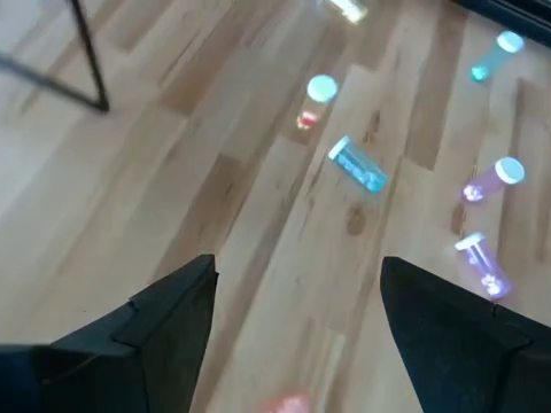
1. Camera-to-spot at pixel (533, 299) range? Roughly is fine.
382 mm
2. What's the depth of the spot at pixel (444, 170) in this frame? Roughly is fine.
424 mm
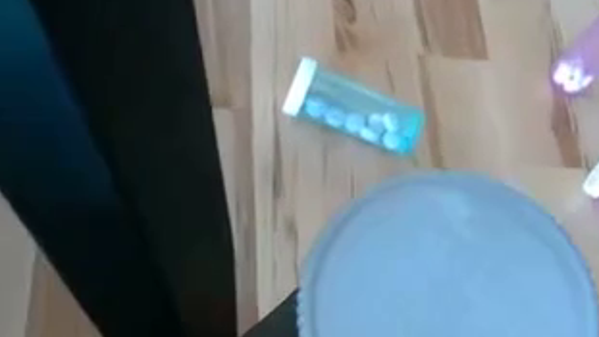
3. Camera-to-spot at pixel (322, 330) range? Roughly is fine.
60 mm
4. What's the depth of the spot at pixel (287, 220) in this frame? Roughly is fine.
275 mm
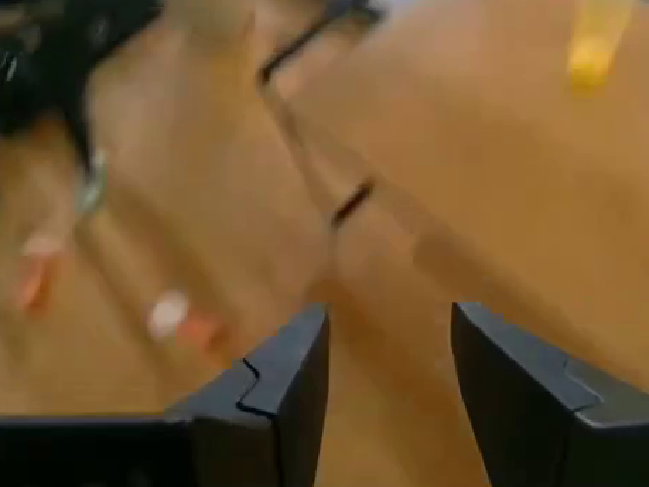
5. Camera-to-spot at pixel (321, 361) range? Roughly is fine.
86 mm
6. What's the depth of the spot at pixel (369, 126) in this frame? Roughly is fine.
276 mm
